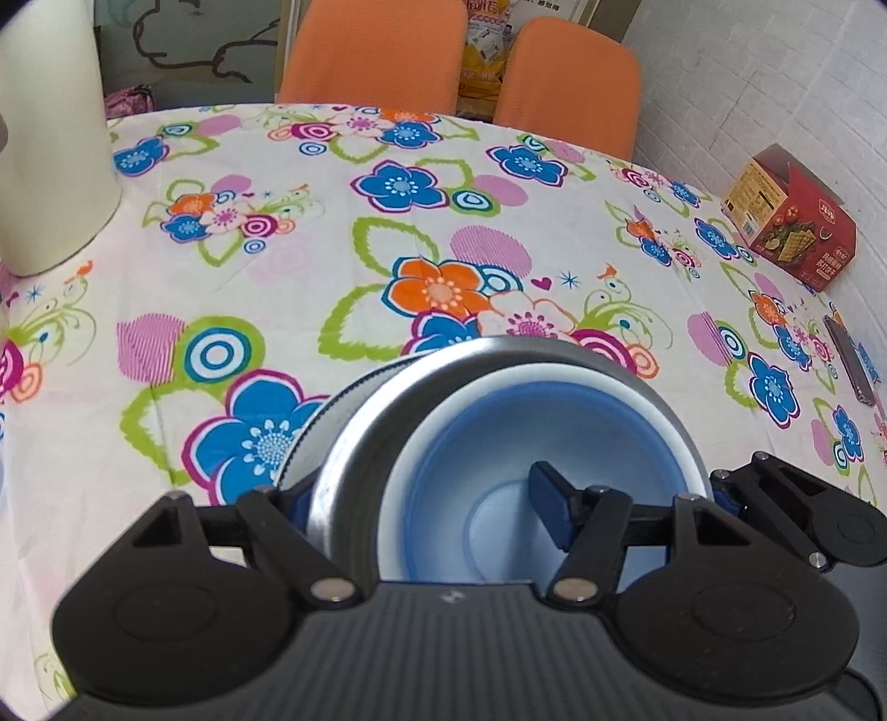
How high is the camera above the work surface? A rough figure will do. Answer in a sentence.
The camera is at 186 mm.
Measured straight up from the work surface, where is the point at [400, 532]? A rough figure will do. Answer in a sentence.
It's 73 mm up.
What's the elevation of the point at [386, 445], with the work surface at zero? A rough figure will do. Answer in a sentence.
It's 75 mm up.
